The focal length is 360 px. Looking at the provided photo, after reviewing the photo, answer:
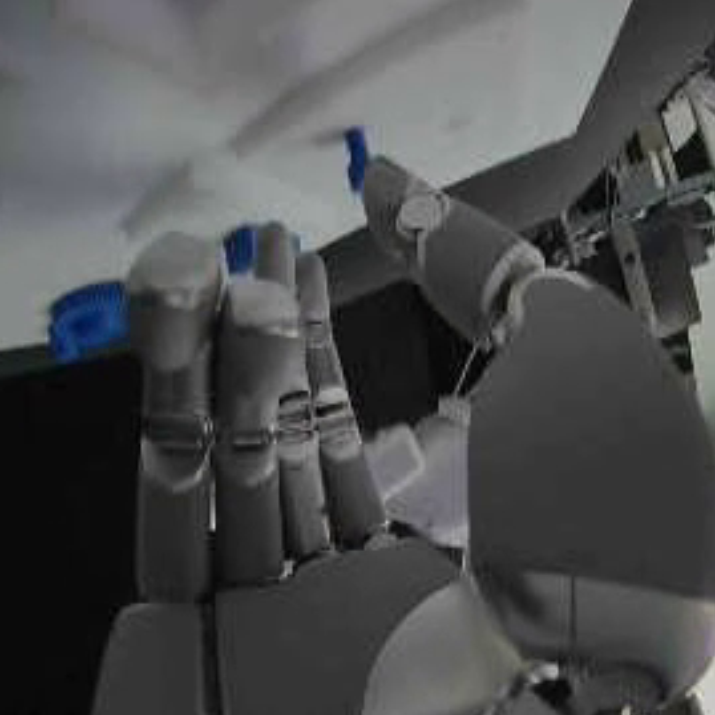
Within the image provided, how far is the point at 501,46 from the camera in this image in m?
0.099

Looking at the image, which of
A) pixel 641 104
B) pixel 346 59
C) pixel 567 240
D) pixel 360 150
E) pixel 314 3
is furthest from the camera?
pixel 567 240

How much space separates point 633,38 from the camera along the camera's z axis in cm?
10.8

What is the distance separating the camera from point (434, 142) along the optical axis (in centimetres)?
16.2

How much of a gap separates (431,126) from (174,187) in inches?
4.42

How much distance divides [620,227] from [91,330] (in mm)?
1344

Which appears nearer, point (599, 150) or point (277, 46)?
point (277, 46)

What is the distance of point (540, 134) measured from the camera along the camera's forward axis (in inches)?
7.58

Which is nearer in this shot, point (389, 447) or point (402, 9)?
point (402, 9)

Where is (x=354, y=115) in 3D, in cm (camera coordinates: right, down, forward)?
(-0.2, -7.1, 11.9)

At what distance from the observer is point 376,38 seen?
9.1 centimetres

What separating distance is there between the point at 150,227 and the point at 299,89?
0.085 meters

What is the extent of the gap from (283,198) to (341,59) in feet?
0.264

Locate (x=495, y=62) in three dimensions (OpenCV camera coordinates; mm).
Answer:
(50, -88, 108)

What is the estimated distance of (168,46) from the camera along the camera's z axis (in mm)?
68

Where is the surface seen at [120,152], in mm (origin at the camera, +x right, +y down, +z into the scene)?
(-79, -52, 96)

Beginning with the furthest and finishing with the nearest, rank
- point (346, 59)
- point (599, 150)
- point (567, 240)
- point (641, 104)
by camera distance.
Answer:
point (567, 240)
point (599, 150)
point (641, 104)
point (346, 59)

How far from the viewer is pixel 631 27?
0.331 ft

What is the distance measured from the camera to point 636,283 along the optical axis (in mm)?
940

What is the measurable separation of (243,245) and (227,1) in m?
0.115

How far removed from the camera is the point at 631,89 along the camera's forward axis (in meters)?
0.156

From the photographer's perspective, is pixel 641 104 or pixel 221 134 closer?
pixel 221 134

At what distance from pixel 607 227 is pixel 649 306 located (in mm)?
268
